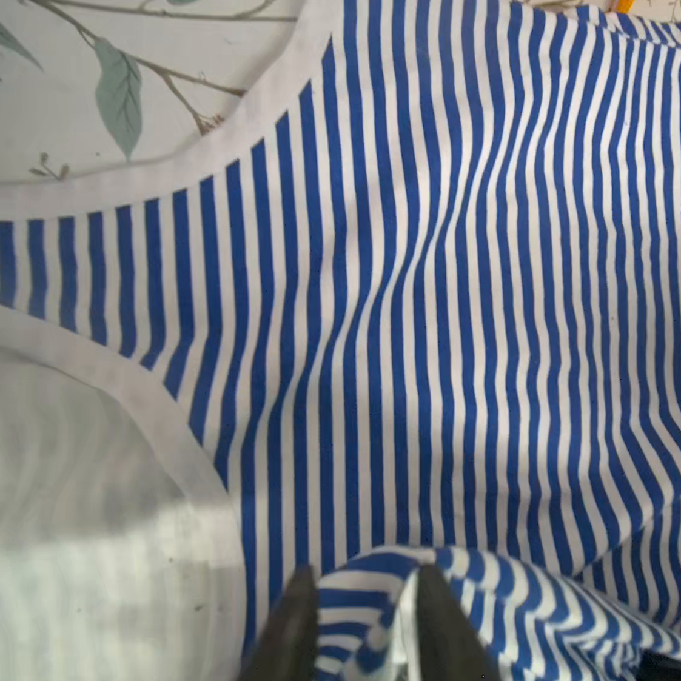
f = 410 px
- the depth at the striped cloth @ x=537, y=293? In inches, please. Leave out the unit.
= 6.6
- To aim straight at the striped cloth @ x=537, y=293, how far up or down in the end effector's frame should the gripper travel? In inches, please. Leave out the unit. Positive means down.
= -1.4
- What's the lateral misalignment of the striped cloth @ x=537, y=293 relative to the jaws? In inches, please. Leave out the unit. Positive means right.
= 2.5
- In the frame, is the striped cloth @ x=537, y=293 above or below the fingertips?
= above
